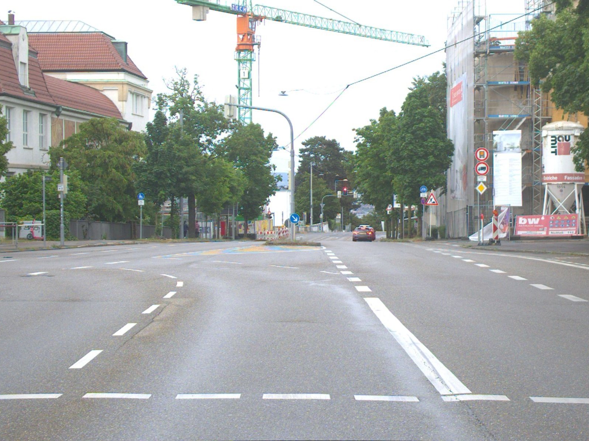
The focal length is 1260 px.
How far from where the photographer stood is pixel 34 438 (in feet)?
26.7

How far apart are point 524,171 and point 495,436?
64437 mm

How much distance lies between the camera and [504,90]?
254ft

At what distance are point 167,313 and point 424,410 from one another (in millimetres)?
8811

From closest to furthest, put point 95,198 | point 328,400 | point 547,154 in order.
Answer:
1. point 328,400
2. point 95,198
3. point 547,154

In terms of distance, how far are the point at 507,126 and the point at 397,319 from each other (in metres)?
62.0

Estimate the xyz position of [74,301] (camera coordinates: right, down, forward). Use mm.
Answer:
(-3523, 1297, 20240)

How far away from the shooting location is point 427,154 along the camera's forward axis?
2980 inches

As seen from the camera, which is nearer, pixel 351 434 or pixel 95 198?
pixel 351 434

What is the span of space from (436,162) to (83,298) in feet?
185

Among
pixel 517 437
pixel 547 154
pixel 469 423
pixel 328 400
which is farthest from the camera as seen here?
pixel 547 154

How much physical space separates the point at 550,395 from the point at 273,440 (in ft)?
10.5

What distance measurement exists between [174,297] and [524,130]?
53.6 m

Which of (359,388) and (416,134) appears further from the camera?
(416,134)

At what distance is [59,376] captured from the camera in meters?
11.3

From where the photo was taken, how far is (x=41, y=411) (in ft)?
30.2

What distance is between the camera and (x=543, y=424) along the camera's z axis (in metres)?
8.77

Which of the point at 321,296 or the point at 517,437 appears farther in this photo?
the point at 321,296

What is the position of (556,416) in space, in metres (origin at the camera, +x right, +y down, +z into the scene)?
(1.92, 1.43, 9.24)

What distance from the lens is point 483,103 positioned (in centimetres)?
7574

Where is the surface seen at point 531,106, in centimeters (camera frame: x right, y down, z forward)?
(1438, -685, 7623)

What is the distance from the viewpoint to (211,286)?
23579 mm

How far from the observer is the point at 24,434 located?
8175mm
